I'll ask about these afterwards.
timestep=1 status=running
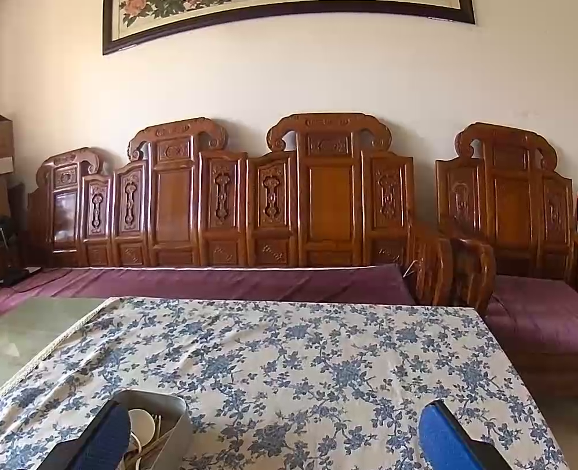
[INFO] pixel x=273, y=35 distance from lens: 4.8 feet
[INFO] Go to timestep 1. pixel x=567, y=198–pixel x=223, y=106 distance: 5.4 feet
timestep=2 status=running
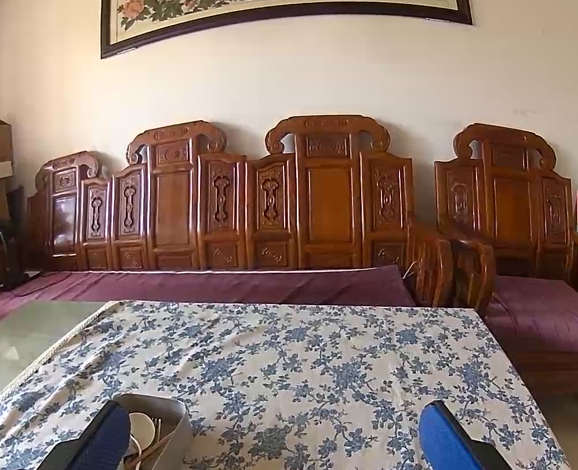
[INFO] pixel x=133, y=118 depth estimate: 5.4 feet
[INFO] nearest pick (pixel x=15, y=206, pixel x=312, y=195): pixel x=312, y=195
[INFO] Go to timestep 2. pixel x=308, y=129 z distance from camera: 4.9 feet
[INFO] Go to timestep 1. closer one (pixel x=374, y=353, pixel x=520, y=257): pixel x=374, y=353
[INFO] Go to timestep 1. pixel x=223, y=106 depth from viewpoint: 5.2 feet
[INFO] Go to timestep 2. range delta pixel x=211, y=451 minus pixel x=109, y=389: -0.4 feet
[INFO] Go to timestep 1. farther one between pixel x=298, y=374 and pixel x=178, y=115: pixel x=178, y=115
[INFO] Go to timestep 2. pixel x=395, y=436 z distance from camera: 1.4 feet
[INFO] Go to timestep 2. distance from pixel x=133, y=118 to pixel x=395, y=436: 5.8 feet
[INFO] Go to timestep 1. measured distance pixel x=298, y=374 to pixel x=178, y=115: 4.7 feet
